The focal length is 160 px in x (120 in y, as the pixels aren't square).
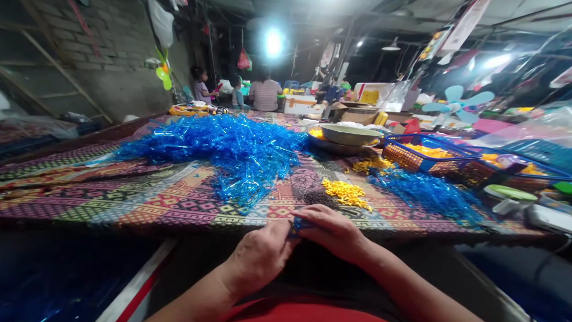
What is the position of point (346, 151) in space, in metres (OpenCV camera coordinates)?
(0.285, -0.058, 0.787)

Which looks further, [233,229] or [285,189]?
[285,189]

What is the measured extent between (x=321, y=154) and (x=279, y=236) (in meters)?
0.57

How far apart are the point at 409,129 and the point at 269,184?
0.87 metres

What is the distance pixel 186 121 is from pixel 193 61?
566.9cm

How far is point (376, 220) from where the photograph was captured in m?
0.41

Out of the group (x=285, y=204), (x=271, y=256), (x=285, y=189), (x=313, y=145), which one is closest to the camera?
(x=271, y=256)

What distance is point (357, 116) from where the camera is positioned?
128.8 centimetres

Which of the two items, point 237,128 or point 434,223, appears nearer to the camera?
point 434,223

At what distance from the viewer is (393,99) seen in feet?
4.63

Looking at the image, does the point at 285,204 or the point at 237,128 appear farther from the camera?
the point at 237,128

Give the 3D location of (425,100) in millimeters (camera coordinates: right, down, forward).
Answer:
(2393, -1382, 2993)

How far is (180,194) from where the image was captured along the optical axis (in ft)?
1.32

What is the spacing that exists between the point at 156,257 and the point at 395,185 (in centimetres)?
72.6

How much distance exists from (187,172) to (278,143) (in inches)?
15.24

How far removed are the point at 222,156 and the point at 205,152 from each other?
0.07m

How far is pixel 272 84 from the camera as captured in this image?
211.6cm

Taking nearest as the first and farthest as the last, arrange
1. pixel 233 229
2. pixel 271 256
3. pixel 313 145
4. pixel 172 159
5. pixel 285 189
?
1. pixel 271 256
2. pixel 233 229
3. pixel 285 189
4. pixel 172 159
5. pixel 313 145

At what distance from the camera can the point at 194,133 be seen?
575mm

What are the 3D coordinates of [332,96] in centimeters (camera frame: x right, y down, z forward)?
(31.1, -58.5, 114.5)

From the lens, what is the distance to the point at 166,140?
0.56 metres

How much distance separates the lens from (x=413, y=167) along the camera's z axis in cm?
64.7

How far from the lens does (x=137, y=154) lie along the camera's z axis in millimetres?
513
